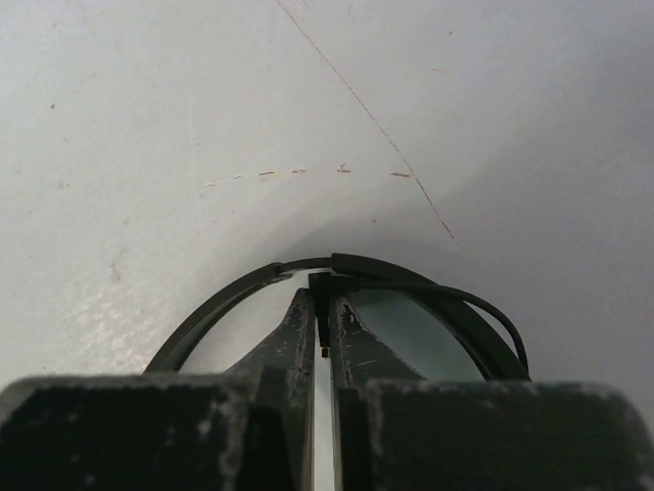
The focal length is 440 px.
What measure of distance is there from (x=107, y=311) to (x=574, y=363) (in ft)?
0.540

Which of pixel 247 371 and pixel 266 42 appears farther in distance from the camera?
pixel 266 42

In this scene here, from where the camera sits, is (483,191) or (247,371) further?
(483,191)

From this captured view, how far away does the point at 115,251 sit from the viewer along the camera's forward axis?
15.5 cm

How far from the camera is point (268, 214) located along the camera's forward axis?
0.153m

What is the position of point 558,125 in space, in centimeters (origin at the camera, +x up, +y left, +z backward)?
(4.1, -7.9, -14.9)

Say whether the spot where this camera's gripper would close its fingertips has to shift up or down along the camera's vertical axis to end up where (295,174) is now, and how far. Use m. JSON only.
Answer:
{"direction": "up", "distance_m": 0.043}

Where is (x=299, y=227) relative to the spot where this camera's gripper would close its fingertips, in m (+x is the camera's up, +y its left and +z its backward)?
(0.024, 0.008, -0.003)

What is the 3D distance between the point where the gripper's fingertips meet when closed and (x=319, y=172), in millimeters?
43

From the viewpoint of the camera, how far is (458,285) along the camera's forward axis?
0.152m

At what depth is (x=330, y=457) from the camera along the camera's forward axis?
0.056 m

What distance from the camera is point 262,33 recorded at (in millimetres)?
151

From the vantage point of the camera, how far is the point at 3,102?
0.507 ft

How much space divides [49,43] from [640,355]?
23.3cm

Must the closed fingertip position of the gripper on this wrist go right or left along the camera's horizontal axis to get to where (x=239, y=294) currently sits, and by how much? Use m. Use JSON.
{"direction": "left", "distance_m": 0.028}

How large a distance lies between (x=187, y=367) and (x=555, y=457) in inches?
5.65

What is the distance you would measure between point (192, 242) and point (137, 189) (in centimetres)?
2.7

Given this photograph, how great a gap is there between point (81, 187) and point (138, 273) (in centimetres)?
3.7

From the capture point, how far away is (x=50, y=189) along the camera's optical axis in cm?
15.5

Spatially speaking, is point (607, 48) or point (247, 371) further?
point (607, 48)

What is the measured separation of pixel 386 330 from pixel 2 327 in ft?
0.452

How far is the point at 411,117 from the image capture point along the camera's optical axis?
0.151 m

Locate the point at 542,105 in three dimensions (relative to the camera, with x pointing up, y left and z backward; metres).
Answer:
(0.048, -0.073, -0.149)

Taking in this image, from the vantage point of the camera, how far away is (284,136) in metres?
0.152

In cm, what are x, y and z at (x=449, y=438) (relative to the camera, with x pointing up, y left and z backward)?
(-1.4, -0.9, -3.2)
